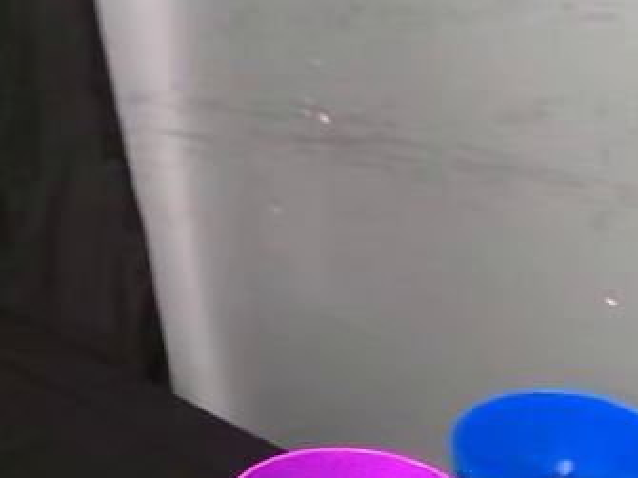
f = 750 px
**What's the camera depth reading for point (138, 159)?**
~1.038 metres.

**Between point (138, 159) and point (598, 313), what's the distance?**
~0.647 metres.

**Point (275, 58) — depth?**
~0.836 metres.

**Do you think point (631, 341) or point (46, 111) is closer to the camera?**
Point (631, 341).

